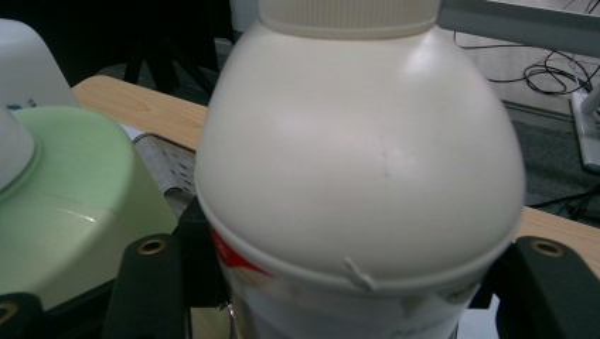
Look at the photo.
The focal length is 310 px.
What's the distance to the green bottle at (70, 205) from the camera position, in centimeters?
8.1 centimeters.
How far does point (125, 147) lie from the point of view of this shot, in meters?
0.096 meters.
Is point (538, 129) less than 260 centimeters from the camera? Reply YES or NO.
YES.
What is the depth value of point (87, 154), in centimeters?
9.2 centimeters.
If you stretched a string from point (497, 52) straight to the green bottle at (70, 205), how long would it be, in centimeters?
211.3 centimeters.
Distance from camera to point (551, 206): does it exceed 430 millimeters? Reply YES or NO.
YES.
